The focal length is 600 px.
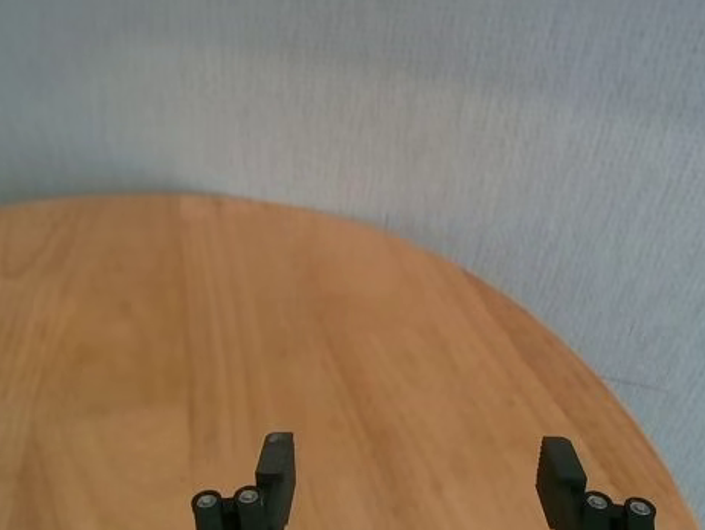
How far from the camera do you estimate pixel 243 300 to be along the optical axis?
39.4 centimetres

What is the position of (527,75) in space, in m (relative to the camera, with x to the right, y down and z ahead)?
(0.117, -0.126, 0.403)

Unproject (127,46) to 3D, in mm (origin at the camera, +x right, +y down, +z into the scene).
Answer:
(-170, -165, 466)

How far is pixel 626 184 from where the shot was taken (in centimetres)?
42.2

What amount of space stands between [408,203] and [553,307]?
0.148m

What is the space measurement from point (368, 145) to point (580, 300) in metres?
0.210

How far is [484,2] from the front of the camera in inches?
15.24

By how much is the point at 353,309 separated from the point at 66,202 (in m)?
0.261

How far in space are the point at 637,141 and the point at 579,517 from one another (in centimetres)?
33.6

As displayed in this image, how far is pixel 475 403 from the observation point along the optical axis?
0.325 meters

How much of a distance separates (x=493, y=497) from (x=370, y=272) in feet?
0.628

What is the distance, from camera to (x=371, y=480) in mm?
281

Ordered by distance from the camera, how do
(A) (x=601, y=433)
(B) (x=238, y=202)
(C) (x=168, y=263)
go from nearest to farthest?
(A) (x=601, y=433) → (C) (x=168, y=263) → (B) (x=238, y=202)

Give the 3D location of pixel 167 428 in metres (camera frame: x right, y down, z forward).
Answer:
(-0.093, 0.082, 0.302)

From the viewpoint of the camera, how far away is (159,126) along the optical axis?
0.496 metres

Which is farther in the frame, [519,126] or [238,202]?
[238,202]

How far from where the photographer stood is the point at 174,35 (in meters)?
0.452

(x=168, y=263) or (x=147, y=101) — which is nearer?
(x=168, y=263)

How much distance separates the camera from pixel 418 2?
1.304ft

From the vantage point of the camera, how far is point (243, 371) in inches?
13.31

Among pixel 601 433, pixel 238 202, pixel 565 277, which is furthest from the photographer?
pixel 238 202

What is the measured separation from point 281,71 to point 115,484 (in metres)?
0.302

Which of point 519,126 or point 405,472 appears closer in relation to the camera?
point 405,472
